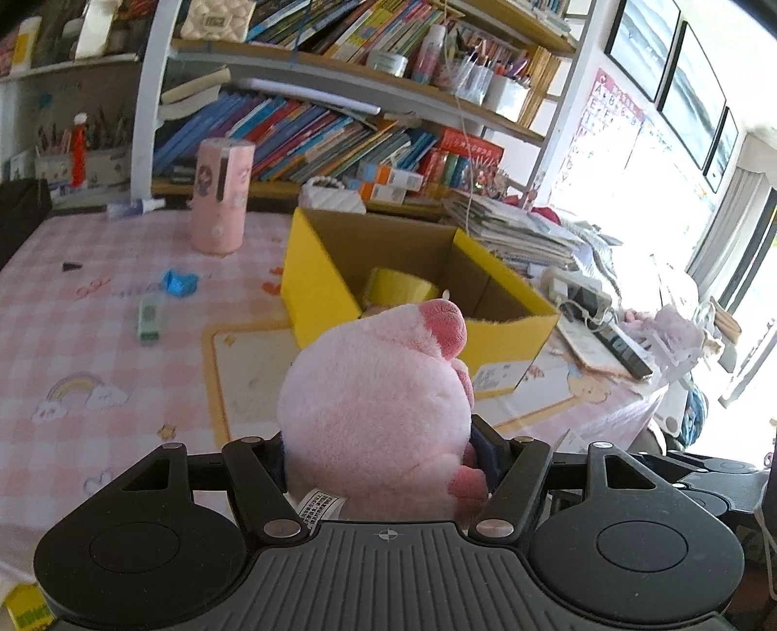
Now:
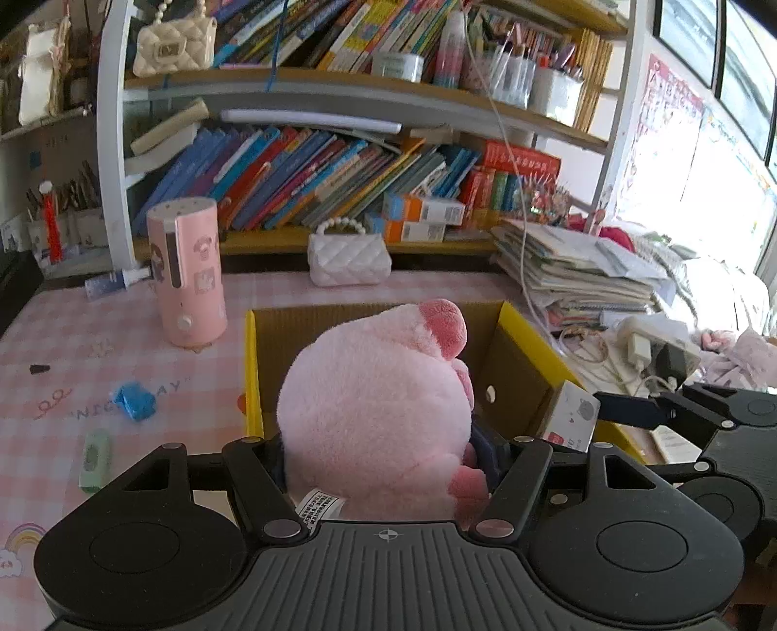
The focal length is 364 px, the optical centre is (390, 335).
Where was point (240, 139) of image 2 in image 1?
[253, 104]
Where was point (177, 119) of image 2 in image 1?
[203, 79]
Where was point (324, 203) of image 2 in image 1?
[310, 164]
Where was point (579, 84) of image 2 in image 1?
[526, 89]
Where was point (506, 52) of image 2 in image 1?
[472, 61]
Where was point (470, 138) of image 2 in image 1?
[430, 125]
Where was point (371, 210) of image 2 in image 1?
[348, 173]
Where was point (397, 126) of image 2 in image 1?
[377, 109]
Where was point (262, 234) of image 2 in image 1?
[259, 184]
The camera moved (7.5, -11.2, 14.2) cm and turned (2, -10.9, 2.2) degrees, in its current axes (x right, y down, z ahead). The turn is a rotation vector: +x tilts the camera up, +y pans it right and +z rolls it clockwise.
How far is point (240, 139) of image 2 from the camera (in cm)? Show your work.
Match in image 1: (253, 104)
Lens distortion: too large to triangulate
Depth ≈ 51.9 cm
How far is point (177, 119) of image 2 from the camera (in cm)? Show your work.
Match in image 1: (203, 79)
Lens distortion: too large to triangulate
Depth ≈ 43.8 cm
